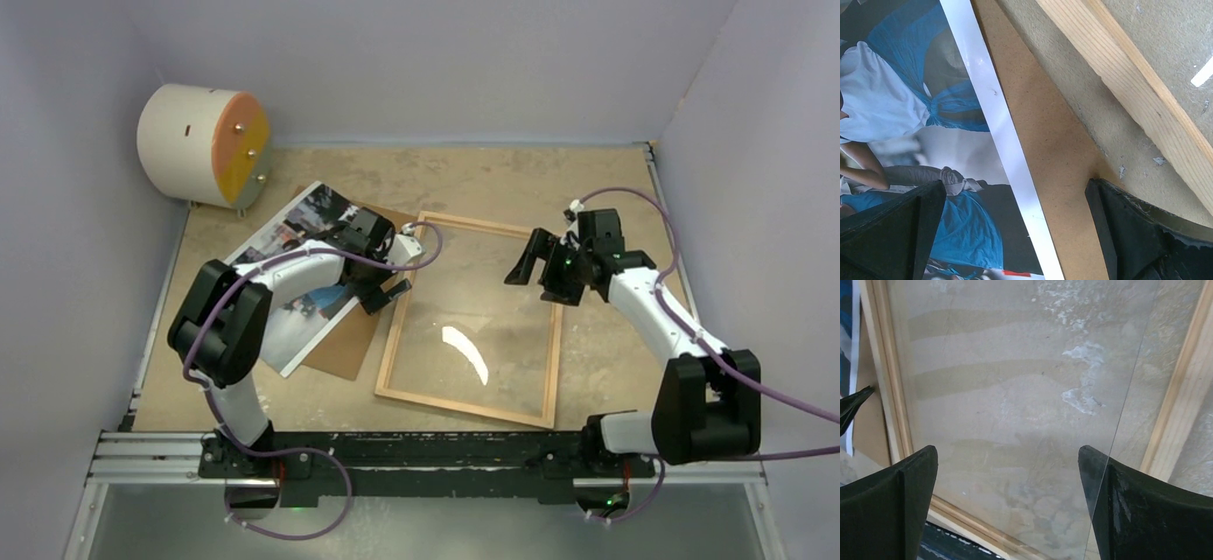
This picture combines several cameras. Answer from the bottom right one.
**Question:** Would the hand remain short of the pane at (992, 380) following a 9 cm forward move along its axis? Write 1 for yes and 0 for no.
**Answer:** 1

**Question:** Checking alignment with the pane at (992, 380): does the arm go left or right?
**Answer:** left

